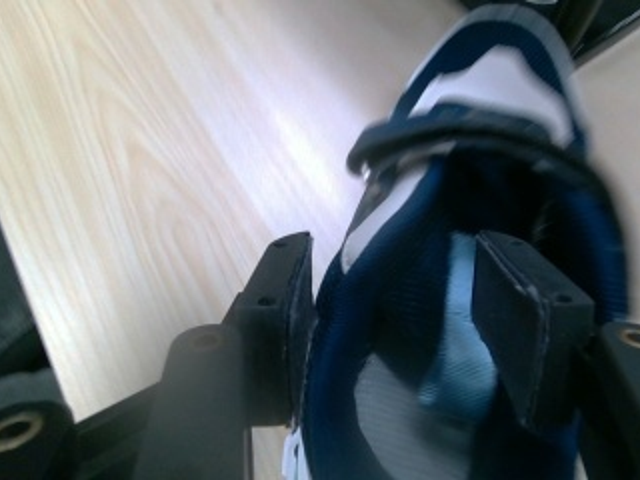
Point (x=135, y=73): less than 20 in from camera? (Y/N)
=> Y
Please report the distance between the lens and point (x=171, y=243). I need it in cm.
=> Close to 20.7 cm.
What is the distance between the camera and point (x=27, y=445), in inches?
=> I'd say 2.2 in.
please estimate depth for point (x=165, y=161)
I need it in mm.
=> Roughly 224 mm from the viewpoint.
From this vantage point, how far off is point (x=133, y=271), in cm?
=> It's roughly 20.4 cm from the lens.
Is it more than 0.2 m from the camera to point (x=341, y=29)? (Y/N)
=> Y
